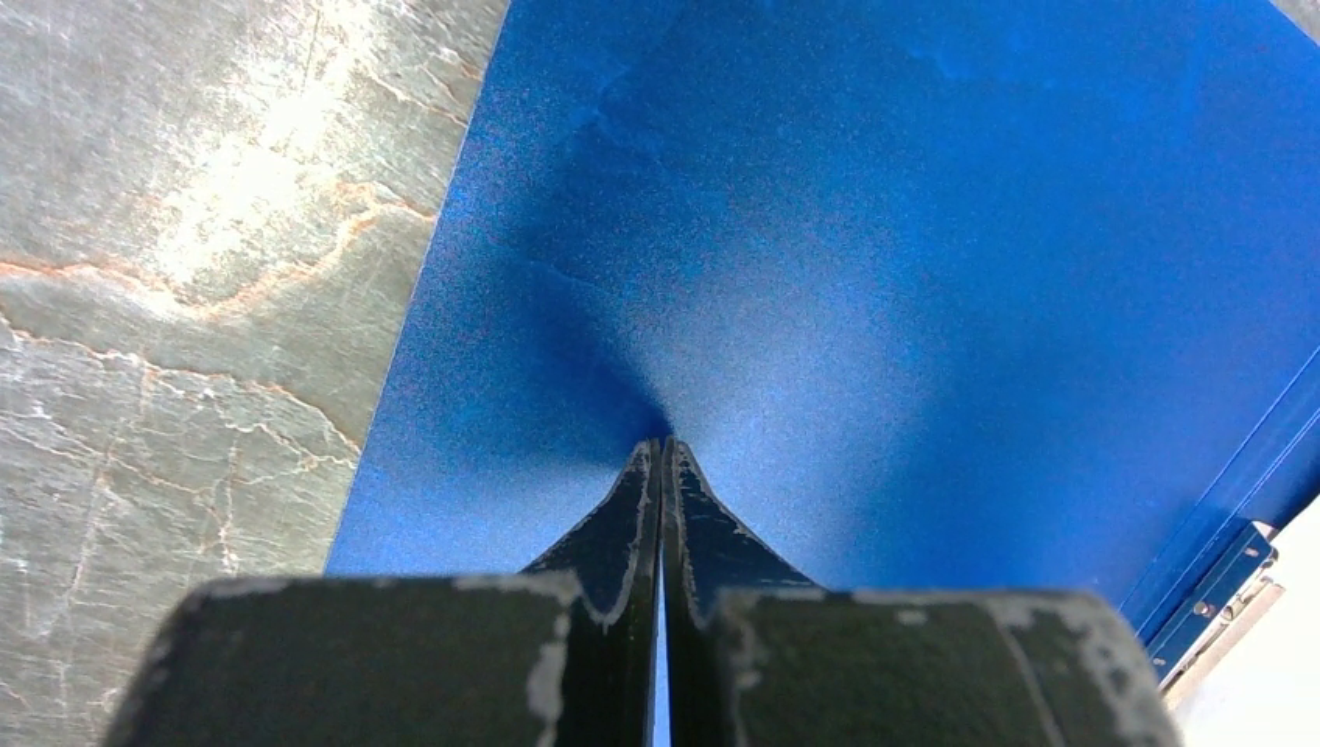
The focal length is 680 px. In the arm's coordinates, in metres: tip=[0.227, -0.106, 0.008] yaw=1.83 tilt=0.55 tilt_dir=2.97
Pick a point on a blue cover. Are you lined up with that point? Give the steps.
Blue cover: pixel (895, 241)
Going straight down, the gripper lands at: (658, 452)
Gap right in the picture ≈ 0.052 m
Gap up in the picture ≈ 0.045 m
Picture right, in the arm's axes = (cos(yaw), sin(yaw)) = (cos(1.83), sin(1.83)) = (-0.256, 0.967)
Picture up, in the arm's axes = (-sin(yaw), cos(yaw)) = (-0.967, -0.256)
Move = gap right × picture right + gap up × picture up = 0.052 × (-0.256, 0.967) + 0.045 × (-0.967, -0.256) = (-0.057, 0.039) m
Target = tip + move = (0.227, -0.106) + (-0.057, 0.039) = (0.170, -0.067) m
Distance to move = √((-0.057)² + 0.039²) = 0.069 m
Lined up (within 0.02 m)? 0.069 ≥ 0.02, so no
